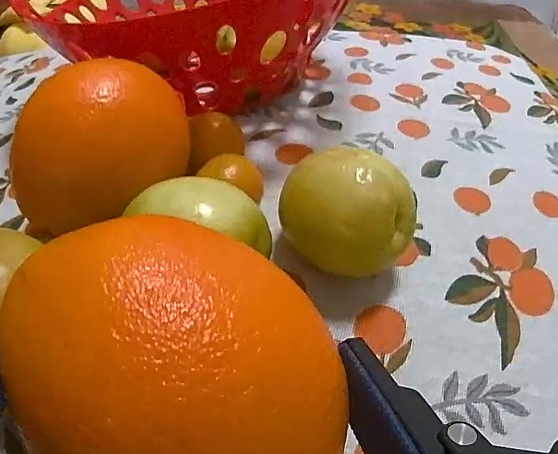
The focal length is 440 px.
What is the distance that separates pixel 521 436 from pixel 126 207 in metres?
0.176

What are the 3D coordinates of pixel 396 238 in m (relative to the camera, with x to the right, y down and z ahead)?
(0.043, 0.004, 0.157)

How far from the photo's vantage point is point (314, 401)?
0.086 meters

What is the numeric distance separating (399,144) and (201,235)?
0.598ft

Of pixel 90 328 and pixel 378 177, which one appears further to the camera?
pixel 378 177

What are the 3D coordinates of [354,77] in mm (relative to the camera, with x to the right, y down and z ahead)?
(59, -108, 309)

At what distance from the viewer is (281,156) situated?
0.792 ft

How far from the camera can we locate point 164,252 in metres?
0.087

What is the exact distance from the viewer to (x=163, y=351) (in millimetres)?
74

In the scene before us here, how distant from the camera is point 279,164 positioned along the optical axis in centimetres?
23.7

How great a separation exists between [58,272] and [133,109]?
0.096 meters

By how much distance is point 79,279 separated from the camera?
0.267 feet

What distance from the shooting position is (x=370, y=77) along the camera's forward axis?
30.9 cm

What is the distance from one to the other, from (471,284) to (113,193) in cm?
15.4

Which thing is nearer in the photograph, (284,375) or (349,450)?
(284,375)

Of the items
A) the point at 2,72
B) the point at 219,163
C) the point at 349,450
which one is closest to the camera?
the point at 349,450

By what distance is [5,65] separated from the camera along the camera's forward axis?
0.402m
